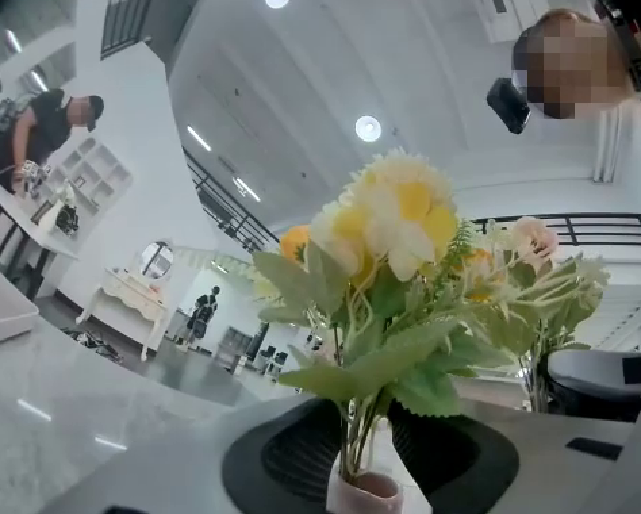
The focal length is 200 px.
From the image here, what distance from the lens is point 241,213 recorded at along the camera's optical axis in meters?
4.749

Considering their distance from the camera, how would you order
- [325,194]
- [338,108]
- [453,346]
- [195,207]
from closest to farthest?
1. [453,346]
2. [195,207]
3. [338,108]
4. [325,194]

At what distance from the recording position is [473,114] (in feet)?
9.148

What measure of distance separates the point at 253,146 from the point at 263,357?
17.937 ft

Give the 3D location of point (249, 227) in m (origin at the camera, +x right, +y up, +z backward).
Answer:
(-1.646, 0.687, -4.827)

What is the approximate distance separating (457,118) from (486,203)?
1.781m

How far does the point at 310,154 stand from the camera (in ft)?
16.186

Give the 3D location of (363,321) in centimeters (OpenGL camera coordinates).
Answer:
(1.9, -2.9, -8.8)

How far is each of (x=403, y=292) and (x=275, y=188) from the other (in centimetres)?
633.8

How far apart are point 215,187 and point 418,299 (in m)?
5.139

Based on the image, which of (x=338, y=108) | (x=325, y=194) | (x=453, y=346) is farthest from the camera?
(x=325, y=194)

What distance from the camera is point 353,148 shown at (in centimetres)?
442.1

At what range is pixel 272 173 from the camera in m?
5.598

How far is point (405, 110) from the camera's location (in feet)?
11.100

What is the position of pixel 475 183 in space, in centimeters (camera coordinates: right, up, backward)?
(312.6, 169.2, -346.9)

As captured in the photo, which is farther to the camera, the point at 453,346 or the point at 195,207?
the point at 195,207

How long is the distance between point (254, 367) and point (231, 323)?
4.507 feet

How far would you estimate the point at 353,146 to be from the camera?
4390 mm

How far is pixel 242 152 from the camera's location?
207.31 inches

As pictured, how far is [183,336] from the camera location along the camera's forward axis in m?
3.709

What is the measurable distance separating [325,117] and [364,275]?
200.30 inches

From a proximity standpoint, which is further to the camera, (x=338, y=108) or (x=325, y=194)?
(x=325, y=194)

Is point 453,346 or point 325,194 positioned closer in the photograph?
point 453,346
